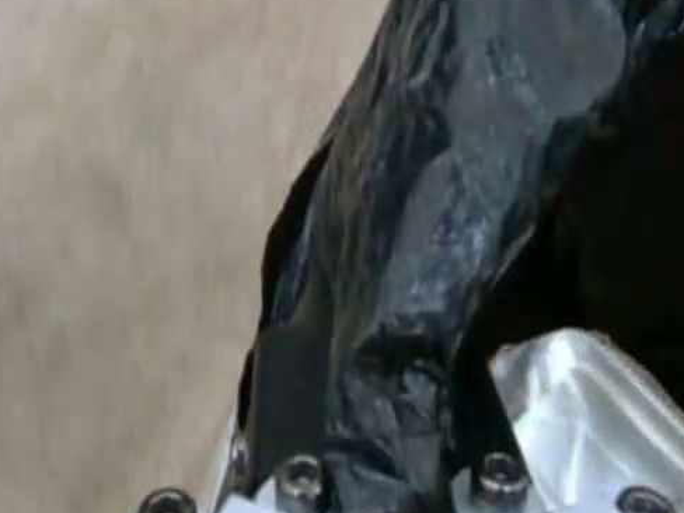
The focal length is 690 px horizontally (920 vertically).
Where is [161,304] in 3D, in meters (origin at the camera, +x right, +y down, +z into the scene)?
(-0.117, 0.024, 0.437)

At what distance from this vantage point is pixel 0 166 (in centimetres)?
43.1

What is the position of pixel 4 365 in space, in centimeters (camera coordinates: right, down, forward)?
(-19.9, 4.8, 38.6)

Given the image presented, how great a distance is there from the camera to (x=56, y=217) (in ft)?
1.417

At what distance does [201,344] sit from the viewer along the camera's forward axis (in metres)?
0.437

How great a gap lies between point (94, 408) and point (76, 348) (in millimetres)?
31

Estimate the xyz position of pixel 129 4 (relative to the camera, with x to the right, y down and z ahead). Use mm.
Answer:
(-161, -143, 516)

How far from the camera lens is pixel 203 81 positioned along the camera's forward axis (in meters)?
0.514

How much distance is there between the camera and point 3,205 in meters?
0.422

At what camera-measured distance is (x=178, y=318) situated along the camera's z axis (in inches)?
17.23

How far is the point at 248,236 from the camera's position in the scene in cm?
47.8

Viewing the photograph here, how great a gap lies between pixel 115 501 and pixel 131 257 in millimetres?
122

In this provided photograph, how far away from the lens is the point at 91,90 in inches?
18.78

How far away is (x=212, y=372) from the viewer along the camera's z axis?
432mm

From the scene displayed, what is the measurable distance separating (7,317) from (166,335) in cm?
9.5

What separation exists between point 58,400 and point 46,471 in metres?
0.033
